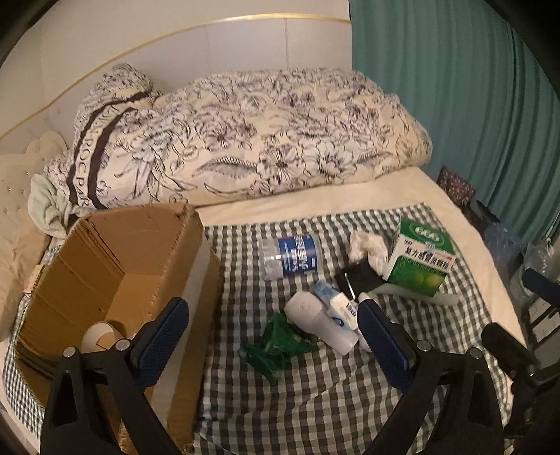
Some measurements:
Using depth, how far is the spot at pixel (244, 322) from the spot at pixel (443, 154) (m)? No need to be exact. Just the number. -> 1.81
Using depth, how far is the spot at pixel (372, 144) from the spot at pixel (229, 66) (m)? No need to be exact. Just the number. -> 0.86
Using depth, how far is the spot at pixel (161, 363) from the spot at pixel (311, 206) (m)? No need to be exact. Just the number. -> 0.42
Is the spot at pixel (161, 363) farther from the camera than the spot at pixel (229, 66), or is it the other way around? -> spot at pixel (229, 66)
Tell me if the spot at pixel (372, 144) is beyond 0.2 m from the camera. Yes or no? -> Yes
